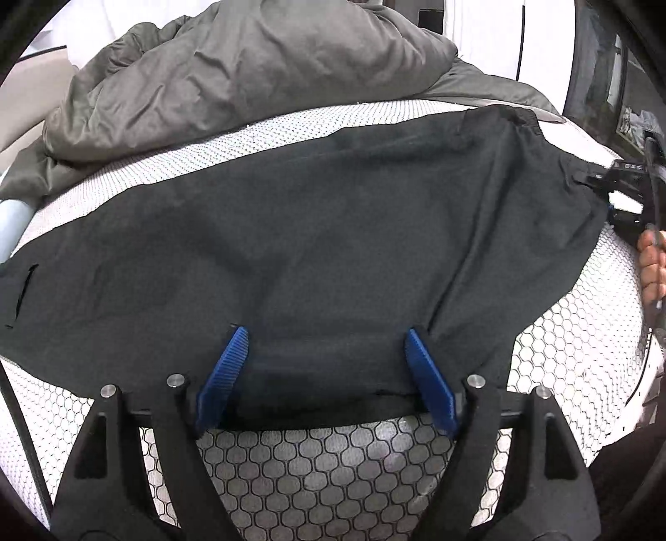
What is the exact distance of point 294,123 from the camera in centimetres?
39.5

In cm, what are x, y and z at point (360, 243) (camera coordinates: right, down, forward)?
(2.0, -1.4, 15.3)

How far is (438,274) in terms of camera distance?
0.457 feet

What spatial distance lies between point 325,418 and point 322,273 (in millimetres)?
78

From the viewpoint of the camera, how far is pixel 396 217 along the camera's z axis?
6.37 inches

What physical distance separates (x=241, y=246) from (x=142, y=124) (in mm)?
430

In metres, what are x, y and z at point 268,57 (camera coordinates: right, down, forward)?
(-0.106, -0.378, 0.338)

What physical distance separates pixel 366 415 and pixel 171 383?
0.287 ft

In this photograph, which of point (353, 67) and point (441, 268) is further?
point (353, 67)

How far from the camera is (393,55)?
0.38m

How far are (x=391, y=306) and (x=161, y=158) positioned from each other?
1.554 ft

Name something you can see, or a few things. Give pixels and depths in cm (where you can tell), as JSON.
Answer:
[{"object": "gray blanket", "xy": [232, 70], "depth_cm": 33.9}, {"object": "black pants", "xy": [333, 232]}, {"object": "bed", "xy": [341, 461]}]

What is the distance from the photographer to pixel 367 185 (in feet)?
0.57

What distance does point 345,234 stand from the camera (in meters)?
0.16

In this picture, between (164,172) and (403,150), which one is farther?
(164,172)

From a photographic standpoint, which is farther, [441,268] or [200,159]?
[200,159]

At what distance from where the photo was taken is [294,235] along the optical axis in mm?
157

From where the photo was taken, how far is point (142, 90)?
0.32 meters
